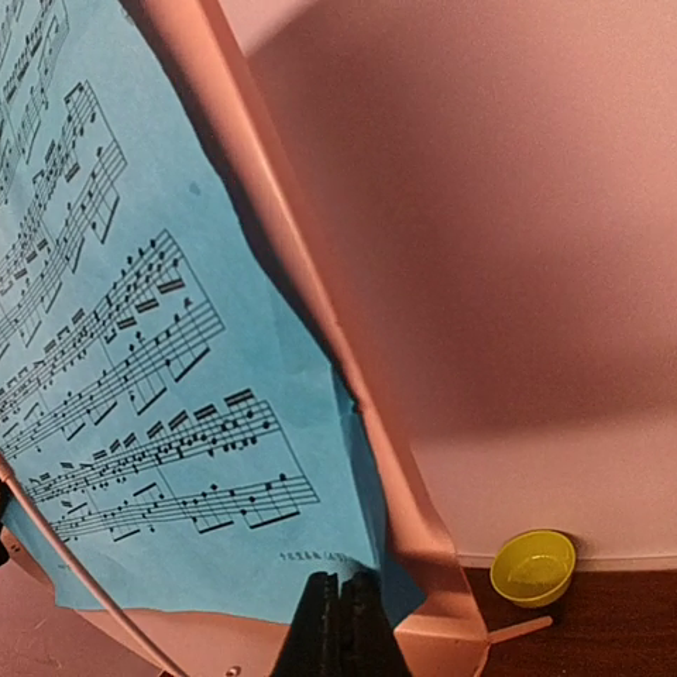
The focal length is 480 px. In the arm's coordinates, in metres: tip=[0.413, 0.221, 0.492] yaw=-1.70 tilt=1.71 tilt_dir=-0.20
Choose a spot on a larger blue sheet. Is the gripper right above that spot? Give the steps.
Larger blue sheet: pixel (127, 353)
Spot straight below the gripper: (340, 591)
Gap right in the picture ≈ -0.025 m
Gap up in the picture ≈ 0.027 m
Picture right, in the arm's axes = (cos(yaw), sin(yaw)) = (cos(-1.70), sin(-1.70)) = (-0.129, -0.992)
Picture up, in the arm's axes = (-sin(yaw), cos(yaw)) = (0.992, -0.129)
Move = gap right · picture right + gap up · picture up = -0.025 · (-0.129, -0.992) + 0.027 · (0.992, -0.129) = (0.030, 0.021) m
Goal = tip + move = (0.413, 0.221) + (0.030, 0.021) = (0.443, 0.242) m
Distance to move = √(0.030² + 0.021²) = 0.037 m
Lined up (within 0.02 m)? 0.037 ≥ 0.02, so no
